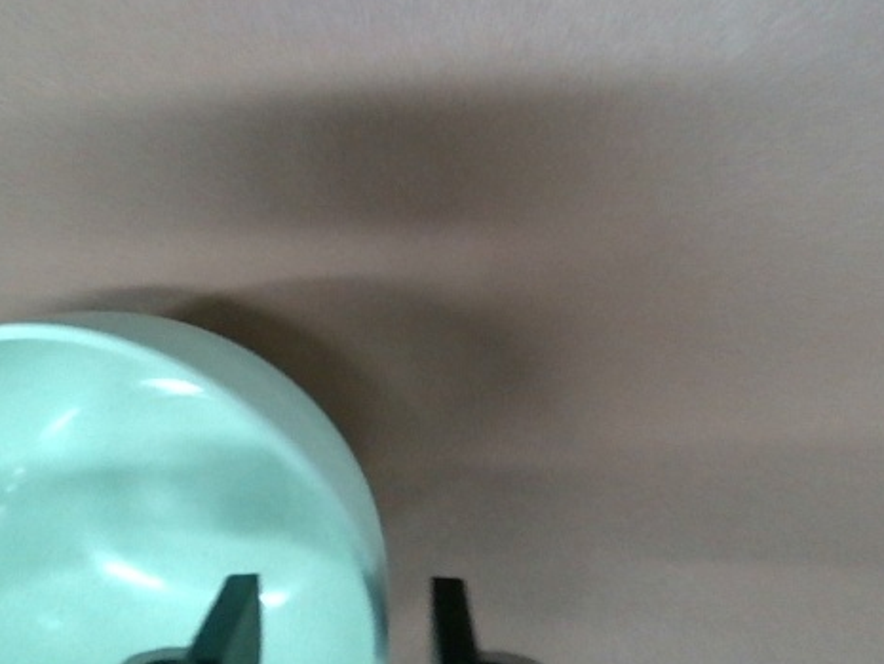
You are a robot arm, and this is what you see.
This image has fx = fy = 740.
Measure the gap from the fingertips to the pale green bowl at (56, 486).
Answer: 4.1 inches.
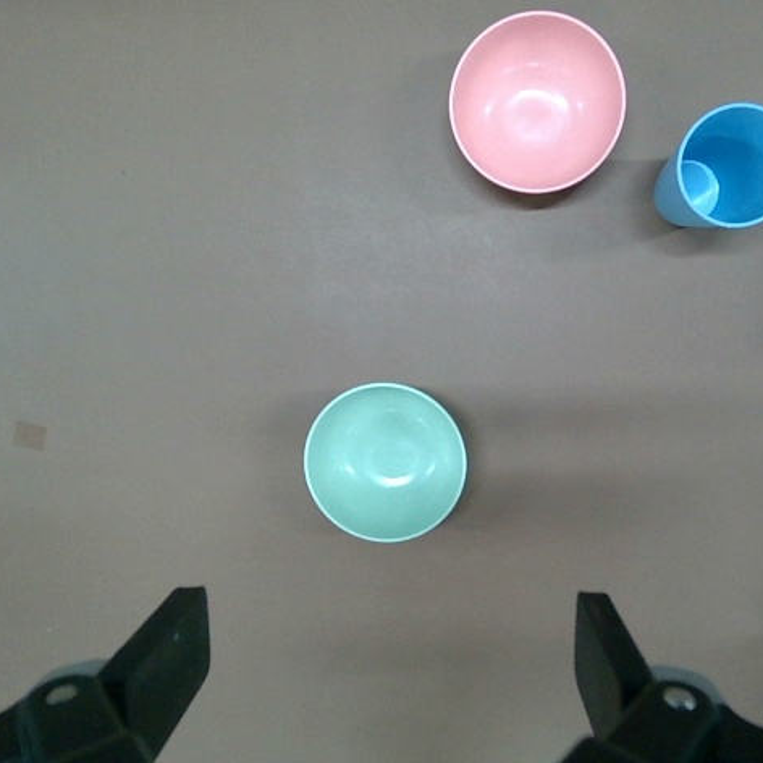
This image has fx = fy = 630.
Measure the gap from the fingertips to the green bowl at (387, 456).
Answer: 16.0 inches.
